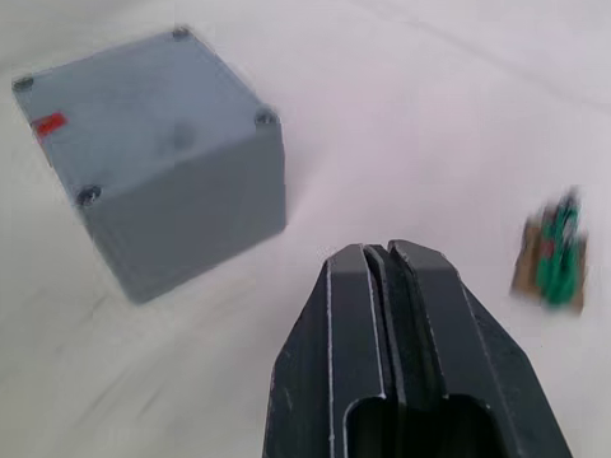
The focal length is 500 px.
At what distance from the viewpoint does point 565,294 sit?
0.184m

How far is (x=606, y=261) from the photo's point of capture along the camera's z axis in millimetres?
193

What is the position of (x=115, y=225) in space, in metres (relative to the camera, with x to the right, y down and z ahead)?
(-0.057, -0.001, 0.154)

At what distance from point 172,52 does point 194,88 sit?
25 mm

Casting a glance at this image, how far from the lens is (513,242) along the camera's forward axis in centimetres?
20.1

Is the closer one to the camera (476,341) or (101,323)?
(476,341)

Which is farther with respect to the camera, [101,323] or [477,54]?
[477,54]

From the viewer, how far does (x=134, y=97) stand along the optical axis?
0.178m

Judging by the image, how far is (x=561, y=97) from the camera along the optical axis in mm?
268

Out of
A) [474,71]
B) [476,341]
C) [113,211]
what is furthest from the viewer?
[474,71]

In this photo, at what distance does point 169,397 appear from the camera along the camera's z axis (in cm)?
16.4

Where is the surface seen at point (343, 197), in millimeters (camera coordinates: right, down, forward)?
(17, -14, 220)

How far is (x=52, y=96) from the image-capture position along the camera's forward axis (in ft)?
0.579

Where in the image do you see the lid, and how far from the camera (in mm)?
(140, 99), 177 mm

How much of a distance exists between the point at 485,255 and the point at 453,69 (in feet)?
0.440

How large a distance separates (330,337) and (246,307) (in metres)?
0.125

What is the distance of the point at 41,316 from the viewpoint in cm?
18.4
